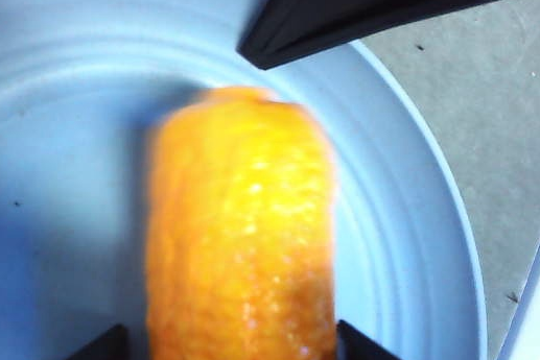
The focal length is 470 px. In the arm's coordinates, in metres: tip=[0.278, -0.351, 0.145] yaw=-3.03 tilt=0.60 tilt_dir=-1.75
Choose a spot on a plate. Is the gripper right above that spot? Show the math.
Plate: pixel (34, 77)
Going straight down, the gripper lands at: (236, 335)
Offset right in the picture ≈ -0.055 m
Offset up in the picture ≈ 0.070 m
Picture right, in the arm's axes = (cos(yaw), sin(yaw)) = (cos(-3.03), sin(-3.03)) = (-0.994, -0.111)
Picture up, in the arm's axes = (-sin(yaw), cos(yaw)) = (0.111, -0.994)
Move = offset right × picture right + offset up × picture up = -0.055 × (-0.994, -0.111) + 0.070 × (0.111, -0.994) = (0.062, -0.063) m
Goal = tip + move = (0.278, -0.351) + (0.062, -0.063) = (0.340, -0.414) m
Length of the move = √(0.062² + (-0.063)²) = 0.088 m
Lined up (within 0.02 m)? 0.088 ≥ 0.02, so no
